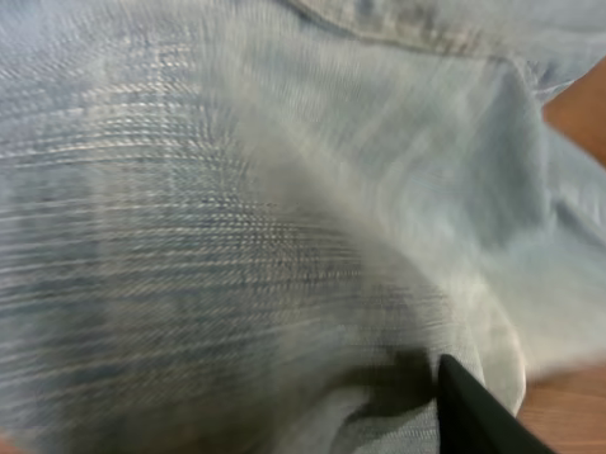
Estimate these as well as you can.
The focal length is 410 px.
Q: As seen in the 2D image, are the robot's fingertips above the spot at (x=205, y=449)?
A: yes
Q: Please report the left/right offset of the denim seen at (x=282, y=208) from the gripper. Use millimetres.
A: 29 mm to the left
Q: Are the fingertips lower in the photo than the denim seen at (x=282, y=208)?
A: yes
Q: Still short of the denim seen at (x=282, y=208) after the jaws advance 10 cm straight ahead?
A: no
